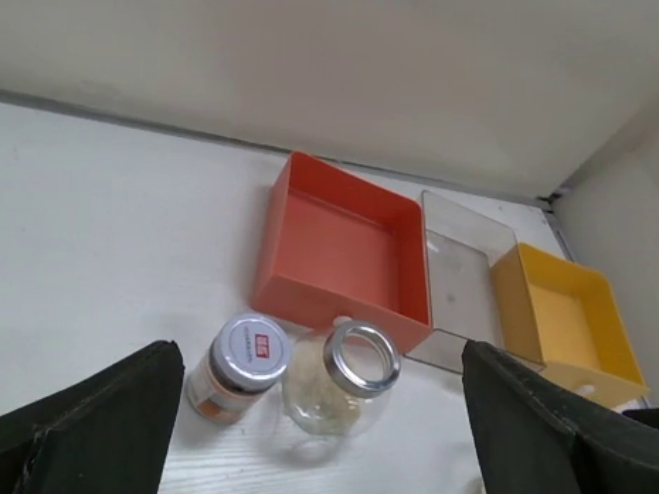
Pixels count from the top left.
the spot at pixel (645,198) depth value (cm) = 91.4
farther from viewpoint the spot at pixel (637,68) vs the spot at pixel (376,27) = spot at pixel (637,68)
the spot at pixel (620,164) z distance from camera (cm) = 96.5
greater camera distance (the spot at pixel (33,92), the spot at pixel (4,470)) = spot at pixel (33,92)
depth of the spot at pixel (204,222) (cm) = 60.9
